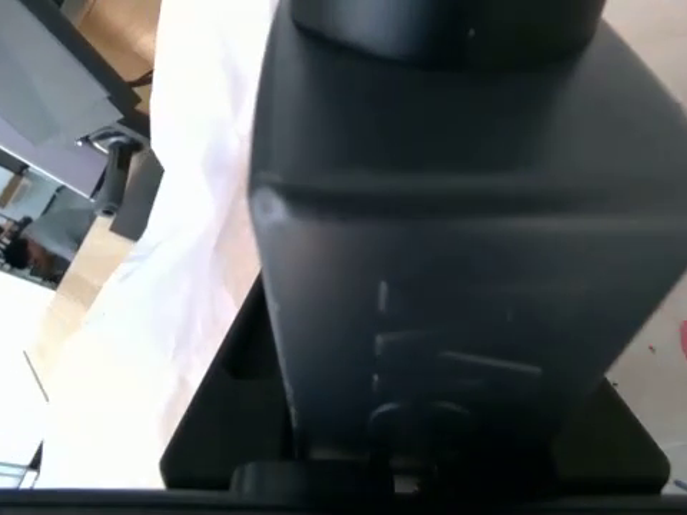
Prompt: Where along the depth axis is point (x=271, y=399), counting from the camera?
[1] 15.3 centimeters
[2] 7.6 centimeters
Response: 2

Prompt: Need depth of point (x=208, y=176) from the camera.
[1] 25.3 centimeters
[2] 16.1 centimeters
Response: 2

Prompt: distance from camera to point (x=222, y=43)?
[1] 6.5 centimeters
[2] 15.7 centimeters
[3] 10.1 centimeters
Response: 2

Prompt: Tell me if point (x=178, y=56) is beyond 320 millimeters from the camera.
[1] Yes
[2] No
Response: 2

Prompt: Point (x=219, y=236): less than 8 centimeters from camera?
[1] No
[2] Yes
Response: 1

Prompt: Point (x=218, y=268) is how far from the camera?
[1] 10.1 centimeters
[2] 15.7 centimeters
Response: 2

